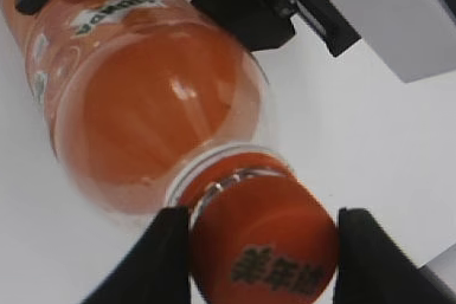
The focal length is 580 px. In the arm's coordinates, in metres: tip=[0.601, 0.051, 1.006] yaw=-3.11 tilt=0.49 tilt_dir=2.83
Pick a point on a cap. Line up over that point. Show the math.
Cap: at (263, 256)
Going straight down, the gripper lands at: (266, 258)
Gap right in the picture ≈ -0.006 m
Gap up in the picture ≈ 0.012 m
Picture right, in the arm's axes = (cos(yaw), sin(yaw)) = (cos(-3.11), sin(-3.11)) = (-1.000, -0.032)
Picture up, in the arm's axes = (-sin(yaw), cos(yaw)) = (0.032, -1.000)
Move = gap right · picture right + gap up · picture up = -0.006 · (-1.000, -0.032) + 0.012 · (0.032, -1.000) = (0.006, -0.012) m
Target = tip + move = (0.601, 0.051) + (0.006, -0.012) = (0.607, 0.039) m
Distance to move = √(0.006² + (-0.012)²) = 0.013 m
Lined up before moving (within 0.02 m)? 0.013 < 0.02, so yes
